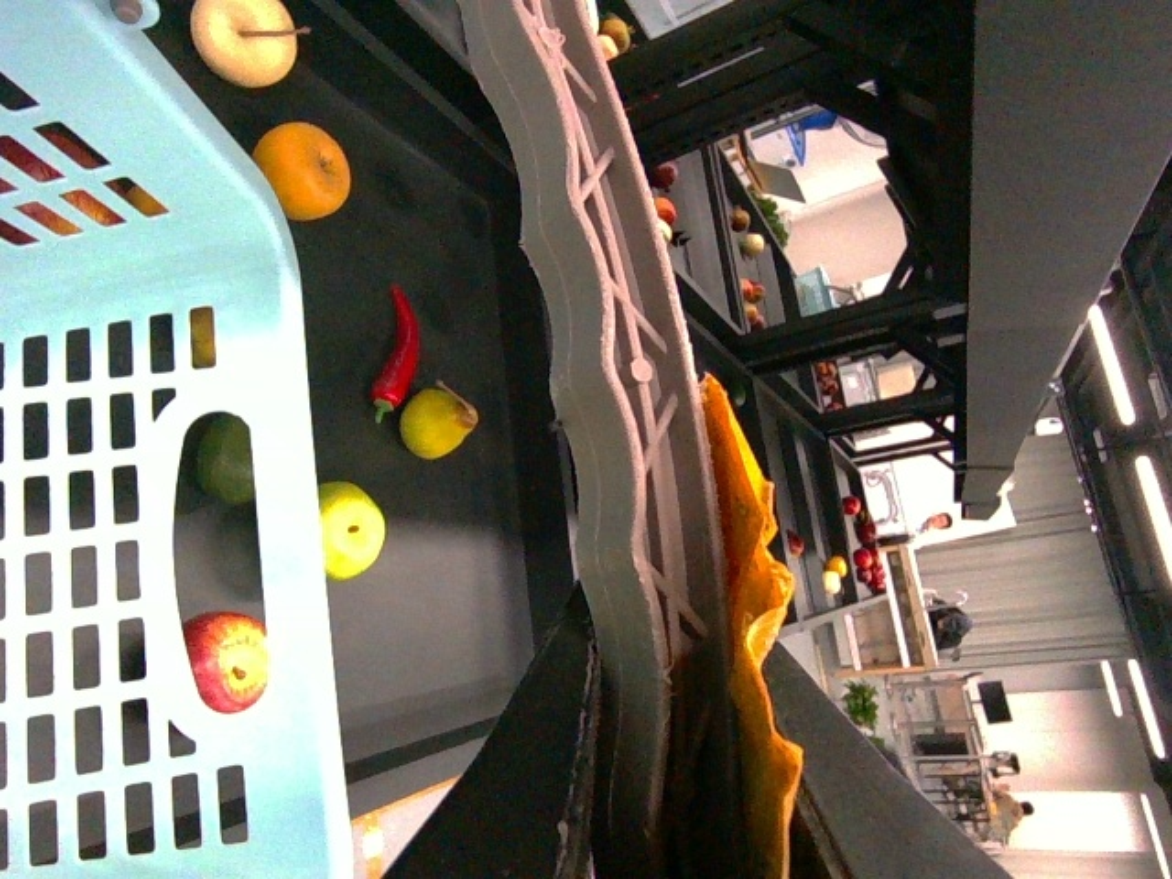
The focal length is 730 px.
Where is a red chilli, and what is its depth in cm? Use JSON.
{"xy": [396, 376], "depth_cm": 72.5}
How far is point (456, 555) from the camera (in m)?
0.79
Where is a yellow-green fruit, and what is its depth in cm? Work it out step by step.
Position in the image: (436, 422)
Opposite edges: (412, 449), (457, 396)
Apparent size = sqrt((457 - 412)**2 + (449 - 396)**2) = 70 px
Actual size ~ 7.0 cm
Distance from the camera = focal length * actual size / apparent size = 730 * 7.0 / 70 = 73.0 cm
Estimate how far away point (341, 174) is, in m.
0.66
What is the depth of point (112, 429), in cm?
30.3
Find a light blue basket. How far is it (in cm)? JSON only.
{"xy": [136, 273], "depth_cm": 27.7}
